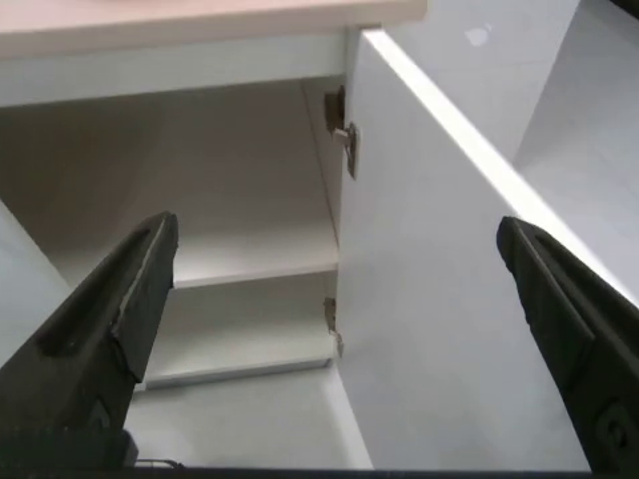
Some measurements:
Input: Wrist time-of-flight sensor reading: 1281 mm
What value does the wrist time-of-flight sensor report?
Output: The wrist time-of-flight sensor reports 1281 mm.
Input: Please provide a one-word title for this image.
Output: Cupboard
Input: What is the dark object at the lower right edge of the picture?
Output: A gripper finger
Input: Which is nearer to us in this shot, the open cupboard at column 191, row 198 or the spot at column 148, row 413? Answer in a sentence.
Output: That would be the open cupboard at column 191, row 198.
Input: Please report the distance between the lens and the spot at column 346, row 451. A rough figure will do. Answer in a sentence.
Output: It's 841 millimetres away.
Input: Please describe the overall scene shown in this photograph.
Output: The photograph shows a white cabinet standing open, with empty shelf space inside and a pale countertop above it. A white door with metal hinges extends towards the camera on the right. Two dark gripper fingers are visible at the left and right edges of the view.
